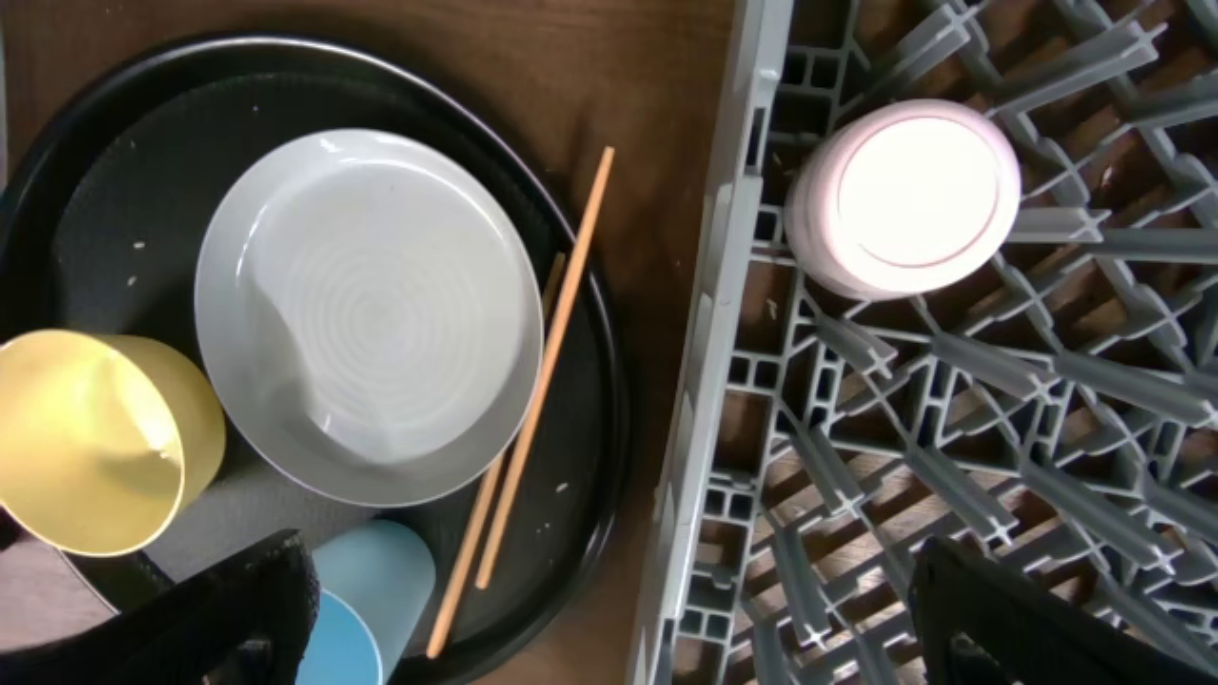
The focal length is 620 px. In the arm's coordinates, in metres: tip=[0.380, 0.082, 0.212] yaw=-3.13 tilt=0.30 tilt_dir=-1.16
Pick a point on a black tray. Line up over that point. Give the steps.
Black tray: at (128, 170)
Spot straight below the gripper: (658, 345)
Error right in the image ≈ -0.284 m
Error up in the image ≈ 0.090 m
Image right, in the arm's axes = (cos(yaw), sin(yaw)) = (cos(-3.13), sin(-3.13)) = (-1.000, -0.012)
Image up, in the arm's axes = (-sin(yaw), cos(yaw)) = (0.012, -1.000)
Move = error right × image right + error up × image up = -0.284 × (-1.000, -0.012) + 0.090 × (0.012, -1.000) = (0.285, -0.087) m
Target = tip + move = (0.380, 0.082) + (0.285, -0.087) = (0.665, -0.005) m
Length of the move = √(0.285² + (-0.087)²) = 0.298 m
Lined up to begin with (within 0.02 m)? 0.298 ≥ 0.02, so no
